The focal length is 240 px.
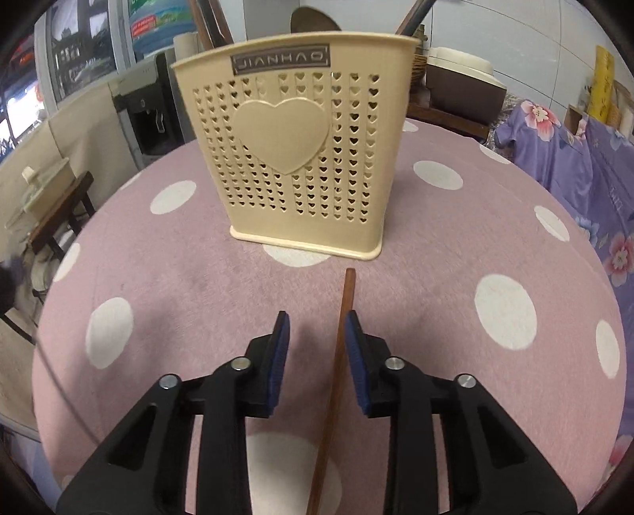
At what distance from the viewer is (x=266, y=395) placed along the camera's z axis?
67 millimetres

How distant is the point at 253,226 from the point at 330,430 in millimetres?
161

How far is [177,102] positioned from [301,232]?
2.665 ft

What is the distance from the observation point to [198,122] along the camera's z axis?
0.127 meters

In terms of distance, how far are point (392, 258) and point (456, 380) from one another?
13.1 centimetres

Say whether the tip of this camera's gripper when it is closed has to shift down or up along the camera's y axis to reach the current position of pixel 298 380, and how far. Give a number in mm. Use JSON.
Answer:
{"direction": "down", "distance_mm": 37}

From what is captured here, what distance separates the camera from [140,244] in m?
0.215

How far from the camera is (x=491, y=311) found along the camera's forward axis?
14.9 centimetres

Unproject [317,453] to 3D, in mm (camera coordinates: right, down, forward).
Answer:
(0, 107, 101)

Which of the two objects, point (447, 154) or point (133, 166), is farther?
point (133, 166)

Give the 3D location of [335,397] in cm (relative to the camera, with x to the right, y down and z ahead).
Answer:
(1.0, 8.1, 12.2)

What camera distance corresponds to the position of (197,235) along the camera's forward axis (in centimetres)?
21.7

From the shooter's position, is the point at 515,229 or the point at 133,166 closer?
the point at 515,229

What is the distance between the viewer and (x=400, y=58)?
76 mm

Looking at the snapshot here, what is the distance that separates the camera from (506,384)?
0.363 feet

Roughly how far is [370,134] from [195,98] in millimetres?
108

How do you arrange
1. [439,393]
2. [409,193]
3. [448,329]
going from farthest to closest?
[409,193]
[448,329]
[439,393]

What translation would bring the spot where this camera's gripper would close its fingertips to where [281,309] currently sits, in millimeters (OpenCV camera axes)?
(-25, 0, 34)

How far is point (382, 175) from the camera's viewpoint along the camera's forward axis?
0.131 m

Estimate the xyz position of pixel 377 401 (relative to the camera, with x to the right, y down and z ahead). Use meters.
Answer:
(0.019, 0.046, 0.065)

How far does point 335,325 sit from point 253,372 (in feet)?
0.277

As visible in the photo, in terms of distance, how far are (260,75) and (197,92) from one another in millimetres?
46

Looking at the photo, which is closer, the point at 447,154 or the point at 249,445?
the point at 249,445

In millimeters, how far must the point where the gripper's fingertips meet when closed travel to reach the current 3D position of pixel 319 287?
47

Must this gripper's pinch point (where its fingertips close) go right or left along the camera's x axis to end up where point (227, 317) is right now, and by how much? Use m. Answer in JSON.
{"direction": "left", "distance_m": 0.064}

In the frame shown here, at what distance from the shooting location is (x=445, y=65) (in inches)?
15.49

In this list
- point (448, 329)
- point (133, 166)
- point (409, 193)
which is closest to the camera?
point (448, 329)
